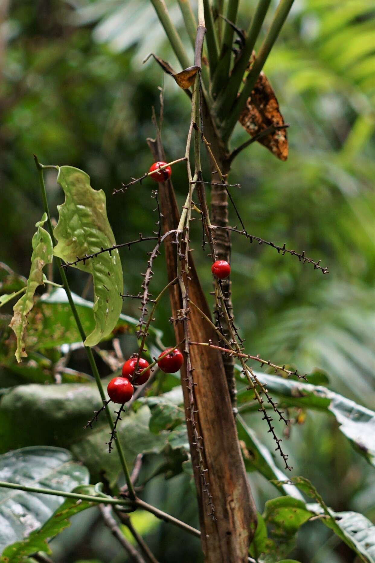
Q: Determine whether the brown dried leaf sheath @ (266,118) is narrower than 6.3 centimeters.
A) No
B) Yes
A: B
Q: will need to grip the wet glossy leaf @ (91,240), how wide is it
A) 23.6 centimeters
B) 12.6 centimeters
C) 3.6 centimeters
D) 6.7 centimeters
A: C
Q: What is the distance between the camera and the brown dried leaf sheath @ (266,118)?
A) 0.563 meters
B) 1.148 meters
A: A
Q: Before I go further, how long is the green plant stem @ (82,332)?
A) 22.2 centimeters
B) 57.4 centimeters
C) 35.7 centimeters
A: A
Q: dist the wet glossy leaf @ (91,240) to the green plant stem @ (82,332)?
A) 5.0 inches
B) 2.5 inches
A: B
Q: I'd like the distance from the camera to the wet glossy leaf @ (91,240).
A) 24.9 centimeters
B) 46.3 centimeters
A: B
